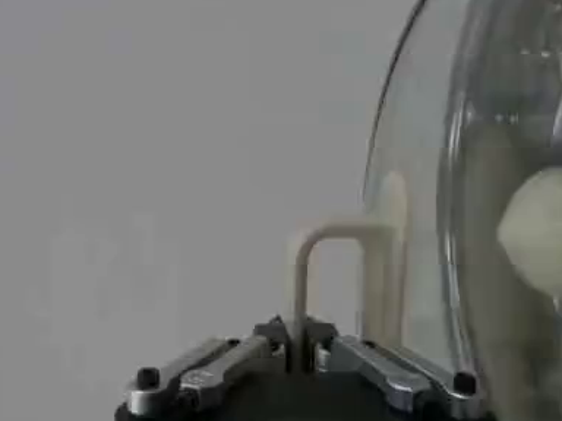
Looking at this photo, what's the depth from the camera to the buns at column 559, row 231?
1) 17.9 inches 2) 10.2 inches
2
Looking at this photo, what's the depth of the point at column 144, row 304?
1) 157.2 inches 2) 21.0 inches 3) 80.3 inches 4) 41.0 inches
2
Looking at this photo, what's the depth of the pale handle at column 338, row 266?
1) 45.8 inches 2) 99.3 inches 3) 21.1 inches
3
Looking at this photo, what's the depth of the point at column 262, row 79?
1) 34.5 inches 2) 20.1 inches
2
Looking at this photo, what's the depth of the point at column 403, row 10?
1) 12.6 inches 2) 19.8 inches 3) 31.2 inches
2
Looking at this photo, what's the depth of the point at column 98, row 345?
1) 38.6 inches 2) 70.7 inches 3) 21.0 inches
3
